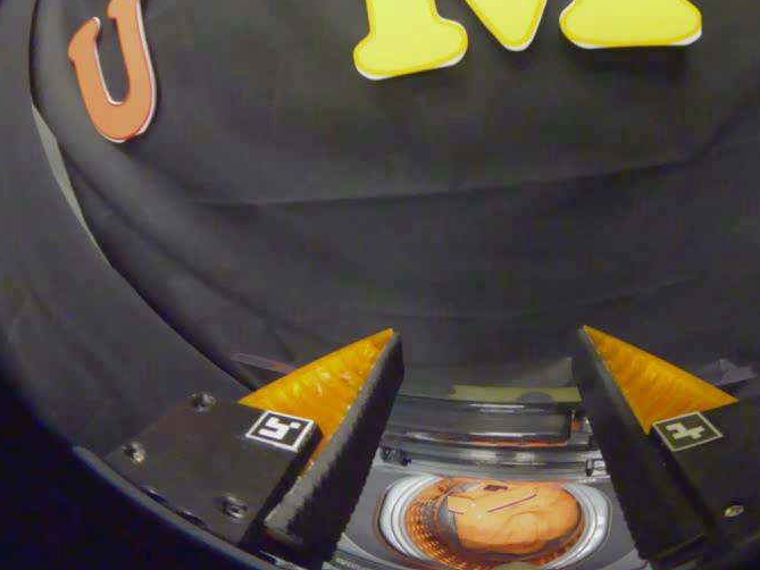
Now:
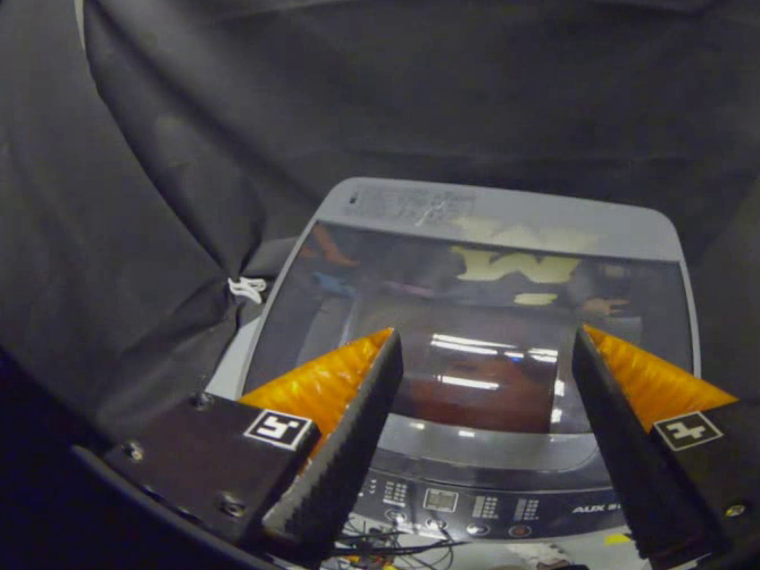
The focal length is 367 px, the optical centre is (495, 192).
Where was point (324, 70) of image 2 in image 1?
[319, 257]
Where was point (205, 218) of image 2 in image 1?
[237, 360]
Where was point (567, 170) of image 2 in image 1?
[579, 315]
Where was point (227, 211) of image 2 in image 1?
[258, 354]
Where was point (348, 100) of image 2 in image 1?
[350, 280]
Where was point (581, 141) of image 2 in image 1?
[588, 292]
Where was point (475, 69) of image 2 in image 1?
[469, 253]
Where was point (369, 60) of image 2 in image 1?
[361, 250]
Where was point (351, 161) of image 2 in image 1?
[368, 321]
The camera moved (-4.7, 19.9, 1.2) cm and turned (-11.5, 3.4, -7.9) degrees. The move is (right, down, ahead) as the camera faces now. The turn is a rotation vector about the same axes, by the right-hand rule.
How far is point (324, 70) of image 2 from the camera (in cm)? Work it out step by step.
Match in image 1: (319, 257)
Lens distortion: too large to triangulate
Depth by eye ≈ 52.0 cm
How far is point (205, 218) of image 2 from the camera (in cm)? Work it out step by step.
Match in image 1: (237, 360)
Lens distortion: too large to triangulate
Depth by eye ≈ 72.4 cm
